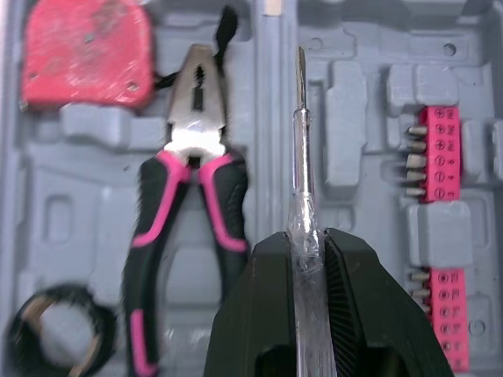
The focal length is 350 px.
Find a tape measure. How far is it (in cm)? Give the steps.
Pixel: (84, 48)
Edges: (24, 51), (153, 54)
Apparent span = √((153 − 24)² + (54 − 51)²) = 129 px
Physical span ≈ 6.0 cm
Depth = focal length × physical span ÷ apparent span = 350 × 6.0 ÷ 129 = 16.3 cm
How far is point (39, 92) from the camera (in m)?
0.163
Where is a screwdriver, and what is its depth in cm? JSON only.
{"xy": [300, 131], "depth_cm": 10.9}
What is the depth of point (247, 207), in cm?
16.3
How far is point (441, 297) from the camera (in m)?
0.153
